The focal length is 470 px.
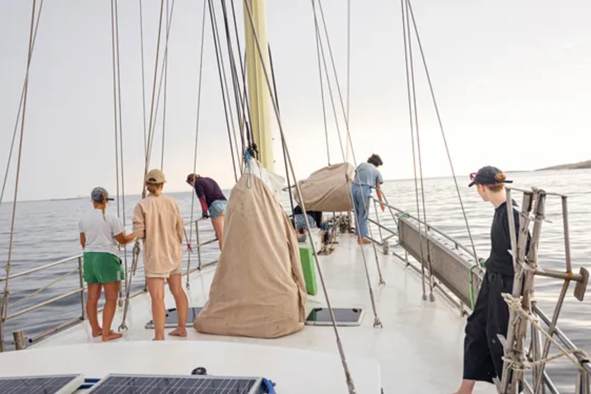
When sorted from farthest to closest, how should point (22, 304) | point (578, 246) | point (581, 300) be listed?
1. point (578, 246)
2. point (22, 304)
3. point (581, 300)

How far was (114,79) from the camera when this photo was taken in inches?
205

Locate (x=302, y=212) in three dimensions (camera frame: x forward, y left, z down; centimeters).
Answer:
(212, -3, 7)

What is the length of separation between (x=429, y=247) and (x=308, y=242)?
1.94 m

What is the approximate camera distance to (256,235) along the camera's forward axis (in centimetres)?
409

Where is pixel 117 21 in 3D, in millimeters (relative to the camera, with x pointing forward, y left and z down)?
(5305, 2011, -1990)

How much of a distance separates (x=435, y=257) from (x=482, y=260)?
130cm

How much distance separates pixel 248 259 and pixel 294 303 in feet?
1.85

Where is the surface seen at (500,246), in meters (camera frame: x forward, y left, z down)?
(2.64, -1.15, 0.28)

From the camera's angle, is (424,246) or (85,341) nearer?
(85,341)

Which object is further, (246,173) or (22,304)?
(22,304)

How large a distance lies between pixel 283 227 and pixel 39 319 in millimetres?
6572

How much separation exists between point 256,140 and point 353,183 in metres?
2.82

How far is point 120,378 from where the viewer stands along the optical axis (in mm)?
1864

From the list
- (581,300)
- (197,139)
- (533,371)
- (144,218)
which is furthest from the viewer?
(197,139)

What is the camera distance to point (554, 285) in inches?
334

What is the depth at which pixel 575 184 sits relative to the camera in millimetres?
42250

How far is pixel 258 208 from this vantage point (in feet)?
13.6

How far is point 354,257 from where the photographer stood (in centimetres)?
790

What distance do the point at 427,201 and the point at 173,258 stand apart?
3302 centimetres

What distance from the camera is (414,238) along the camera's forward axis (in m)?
6.40

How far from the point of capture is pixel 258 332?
4.07m

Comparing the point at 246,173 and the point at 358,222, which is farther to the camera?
the point at 358,222
